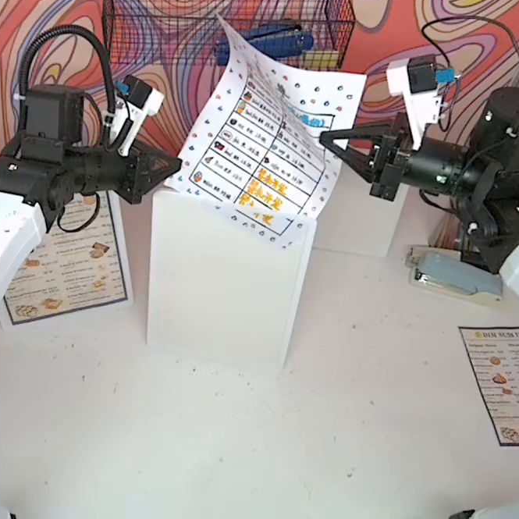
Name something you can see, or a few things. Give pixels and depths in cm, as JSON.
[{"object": "yellow item in basket", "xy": [318, 57], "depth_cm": 85.6}]
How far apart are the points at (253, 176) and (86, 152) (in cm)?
23.0
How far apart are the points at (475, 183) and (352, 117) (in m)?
0.15
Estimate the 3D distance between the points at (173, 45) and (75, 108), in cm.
45.9
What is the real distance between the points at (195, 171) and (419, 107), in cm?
29.6
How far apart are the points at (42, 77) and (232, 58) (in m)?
0.48
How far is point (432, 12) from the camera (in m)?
1.00
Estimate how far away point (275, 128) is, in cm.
76.2
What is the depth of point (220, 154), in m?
0.78
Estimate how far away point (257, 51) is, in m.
0.64
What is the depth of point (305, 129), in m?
0.68
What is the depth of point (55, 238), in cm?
89.9
